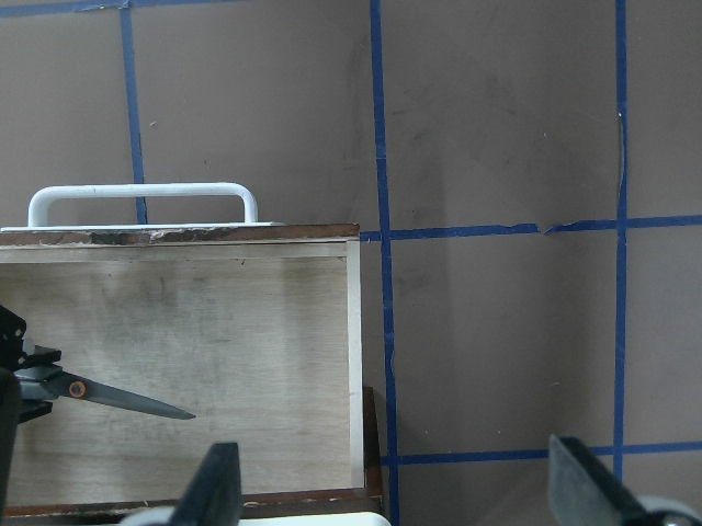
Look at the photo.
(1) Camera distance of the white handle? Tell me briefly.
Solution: Close to 0.369 m.
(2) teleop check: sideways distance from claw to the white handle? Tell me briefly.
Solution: 0.243 m to the left.
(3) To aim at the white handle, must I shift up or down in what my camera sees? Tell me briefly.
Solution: Go up.
